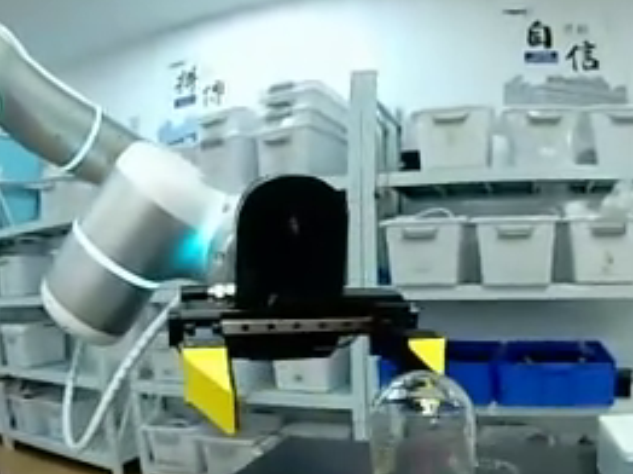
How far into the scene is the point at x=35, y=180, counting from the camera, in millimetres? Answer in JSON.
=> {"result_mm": 3309}
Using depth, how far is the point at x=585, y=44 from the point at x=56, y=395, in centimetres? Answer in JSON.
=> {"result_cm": 350.1}
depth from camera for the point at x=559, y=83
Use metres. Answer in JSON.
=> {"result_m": 2.137}
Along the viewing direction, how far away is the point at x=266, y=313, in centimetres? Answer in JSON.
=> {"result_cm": 29.5}
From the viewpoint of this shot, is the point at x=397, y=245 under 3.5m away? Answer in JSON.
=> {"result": true}
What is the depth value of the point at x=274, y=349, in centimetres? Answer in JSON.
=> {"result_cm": 29.8}
